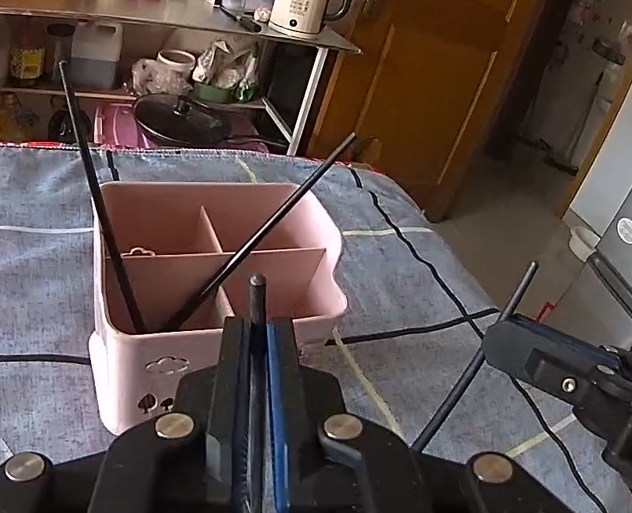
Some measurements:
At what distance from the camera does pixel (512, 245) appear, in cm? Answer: 230.5 centimeters from the camera.
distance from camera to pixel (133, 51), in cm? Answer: It's about 141.5 centimeters away.
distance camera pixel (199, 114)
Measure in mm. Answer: About 1374 millimeters from the camera.
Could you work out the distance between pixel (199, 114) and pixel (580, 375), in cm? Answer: Estimated: 138.6 centimeters.
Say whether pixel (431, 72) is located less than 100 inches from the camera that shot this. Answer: yes
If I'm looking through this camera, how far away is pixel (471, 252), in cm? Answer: 209.0 centimeters or so.
